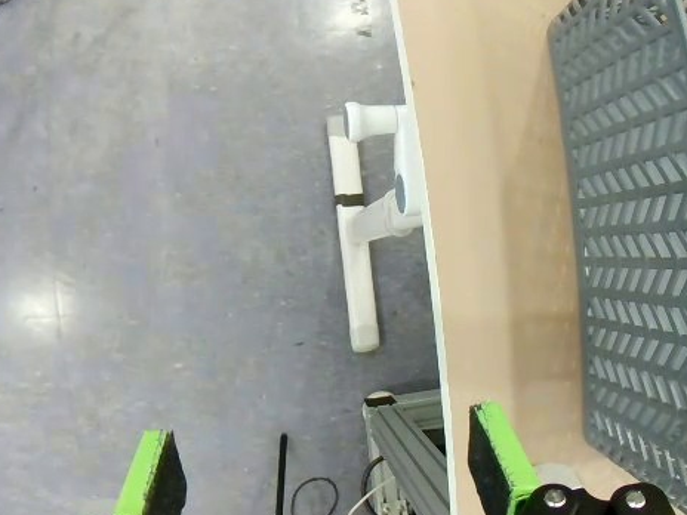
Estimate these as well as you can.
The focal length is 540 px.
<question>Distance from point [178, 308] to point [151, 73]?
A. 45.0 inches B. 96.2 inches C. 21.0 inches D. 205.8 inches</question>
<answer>C</answer>
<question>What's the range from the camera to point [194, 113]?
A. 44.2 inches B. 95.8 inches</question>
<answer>A</answer>
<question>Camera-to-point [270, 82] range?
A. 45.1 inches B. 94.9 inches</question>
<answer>A</answer>
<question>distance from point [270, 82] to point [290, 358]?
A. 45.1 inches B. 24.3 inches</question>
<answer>B</answer>
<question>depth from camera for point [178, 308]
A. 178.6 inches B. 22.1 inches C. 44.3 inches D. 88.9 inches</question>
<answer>C</answer>
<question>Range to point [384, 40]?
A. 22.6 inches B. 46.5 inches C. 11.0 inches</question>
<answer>B</answer>
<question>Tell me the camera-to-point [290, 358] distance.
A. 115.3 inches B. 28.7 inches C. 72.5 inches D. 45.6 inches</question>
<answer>D</answer>
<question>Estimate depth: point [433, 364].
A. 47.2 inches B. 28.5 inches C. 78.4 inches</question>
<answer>A</answer>
